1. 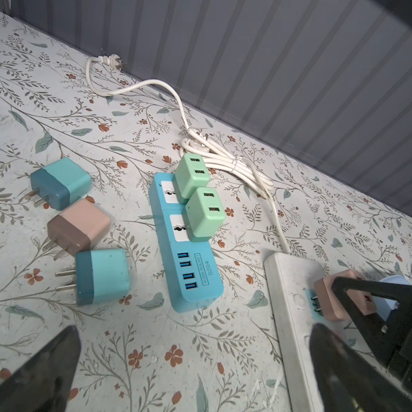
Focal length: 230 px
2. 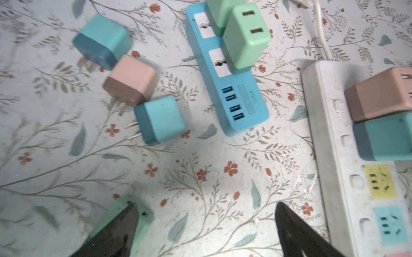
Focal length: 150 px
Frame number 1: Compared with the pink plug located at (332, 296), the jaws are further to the left in the image.
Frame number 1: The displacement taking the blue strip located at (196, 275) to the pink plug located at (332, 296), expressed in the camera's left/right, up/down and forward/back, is 15 cm right, 2 cm down and 1 cm forward.
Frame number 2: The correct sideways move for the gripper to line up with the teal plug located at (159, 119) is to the left.
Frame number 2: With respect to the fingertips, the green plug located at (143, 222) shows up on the left side of the frame.
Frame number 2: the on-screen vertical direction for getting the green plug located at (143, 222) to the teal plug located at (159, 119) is up
